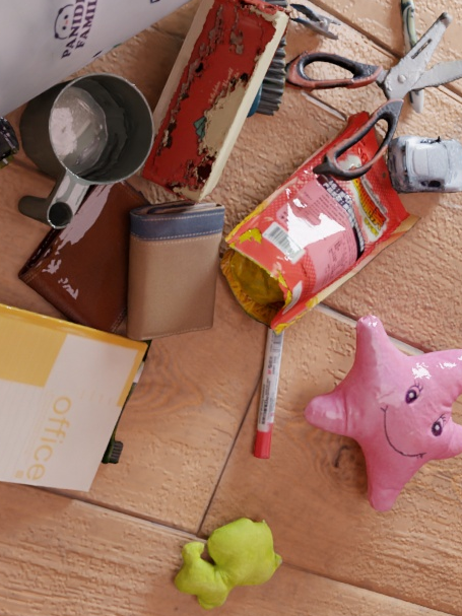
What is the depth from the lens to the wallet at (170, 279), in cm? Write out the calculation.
Edge pixels: (175, 202), (175, 335)
Physical size across the line of sight ≈ 11.5 cm
Apparent size = 335 − 202 = 133 px
Focal length ≈ 930 px
Depth = focal length × physical size ÷ apparent size = 930 × 11.5 ÷ 133 = 80.4 cm
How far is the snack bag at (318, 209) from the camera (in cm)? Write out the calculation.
Edge pixels: (240, 303), (386, 164)
Physical size across the line of sight ≈ 18.7 cm
Apparent size = √((386 − 240)² + (303 − 164)²) = 202 px
Depth = focal length × physical size ÷ apparent size = 930 × 18.7 ÷ 202 = 86.1 cm
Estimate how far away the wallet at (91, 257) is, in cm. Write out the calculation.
Edge pixels: (146, 199), (59, 312)
Physical size across the line of sight ≈ 12.2 cm
Apparent size = √((146 − 59)² + (312 − 199)²) = 143 px
Depth = focal length × physical size ÷ apparent size = 930 × 12.2 ÷ 143 = 79.3 cm
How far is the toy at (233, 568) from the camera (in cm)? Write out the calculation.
Edge pixels: (176, 587), (273, 539)
Physical size across the line of sight ≈ 10.3 cm
Apparent size = √((273 − 176)² + (587 − 539)²) = 108 px
Depth = focal length × physical size ÷ apparent size = 930 × 10.3 ÷ 108 = 88.7 cm
